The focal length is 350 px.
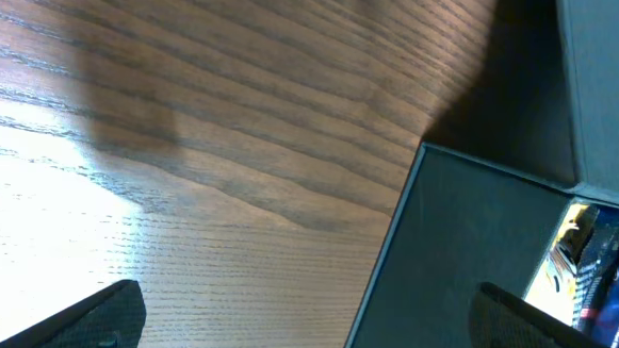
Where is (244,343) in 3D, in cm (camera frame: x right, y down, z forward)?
(-3.7, 9.5, 19.3)

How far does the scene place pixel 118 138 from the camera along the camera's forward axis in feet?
0.44

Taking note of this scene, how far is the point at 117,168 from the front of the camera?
0.14 metres

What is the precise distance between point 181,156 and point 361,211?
0.10 meters

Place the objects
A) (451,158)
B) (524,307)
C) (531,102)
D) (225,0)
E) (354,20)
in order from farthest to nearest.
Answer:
(531,102), (451,158), (354,20), (225,0), (524,307)

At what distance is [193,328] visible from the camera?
0.575 feet

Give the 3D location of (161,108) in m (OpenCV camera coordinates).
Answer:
(-0.058, -0.026, 0.136)

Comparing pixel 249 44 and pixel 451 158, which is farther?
pixel 451 158

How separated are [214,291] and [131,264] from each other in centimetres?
4.3

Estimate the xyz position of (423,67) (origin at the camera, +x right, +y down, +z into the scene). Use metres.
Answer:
(0.060, -0.056, 0.183)

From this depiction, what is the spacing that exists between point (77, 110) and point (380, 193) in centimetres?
15.0

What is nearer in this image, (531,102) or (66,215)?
(66,215)

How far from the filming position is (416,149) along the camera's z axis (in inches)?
7.83

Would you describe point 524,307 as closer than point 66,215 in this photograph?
Yes

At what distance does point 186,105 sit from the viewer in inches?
5.51

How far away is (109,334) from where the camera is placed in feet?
0.26

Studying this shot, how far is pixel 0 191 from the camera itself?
0.401 ft

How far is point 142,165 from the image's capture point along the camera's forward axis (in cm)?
14.0

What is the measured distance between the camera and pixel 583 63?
0.456 ft

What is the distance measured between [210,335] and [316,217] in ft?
0.28

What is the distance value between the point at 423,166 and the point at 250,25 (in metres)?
0.12

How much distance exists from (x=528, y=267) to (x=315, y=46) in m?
0.13

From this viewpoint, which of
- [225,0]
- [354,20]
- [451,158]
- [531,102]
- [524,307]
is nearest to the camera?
[524,307]
